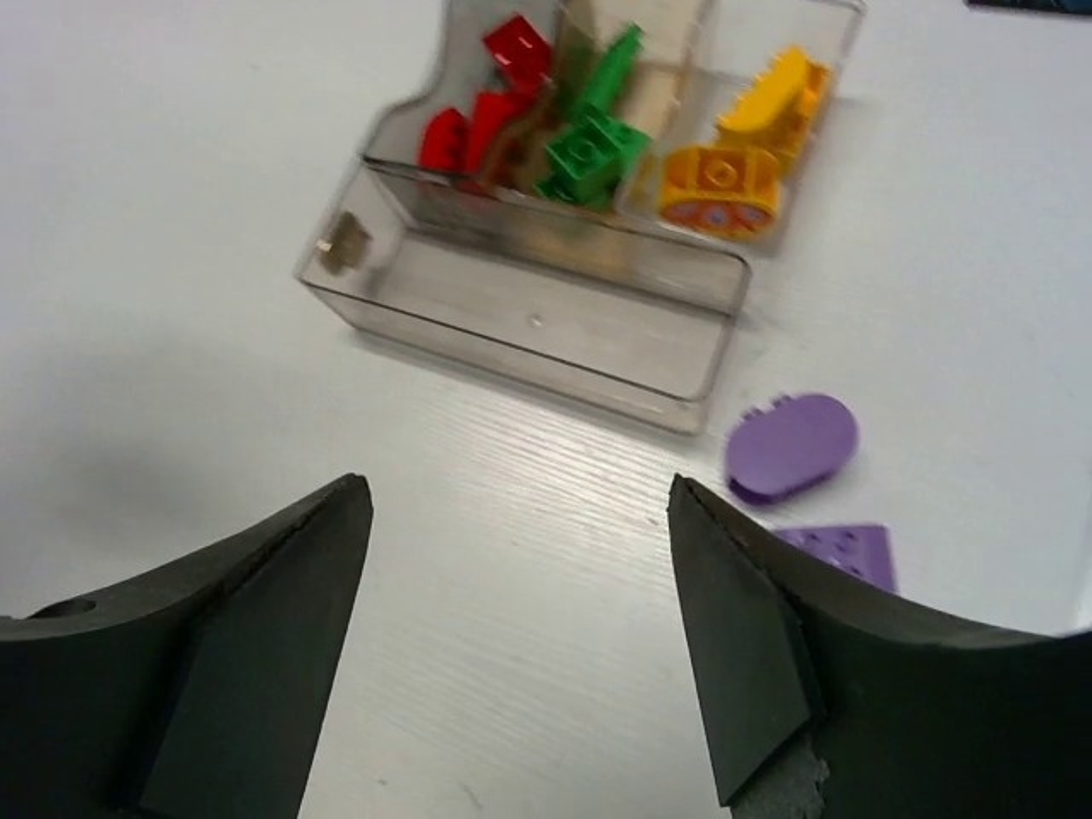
Q1. Would the right arm have the shorter reach to the purple lego at pixel (787, 447), if arms stood at the photo's left and right edges?
A1. yes

Q2. Nudging the purple lego at pixel (787, 447) so it sits nearer the image's vertical centre line means moving it which way, right or left?
A2. left

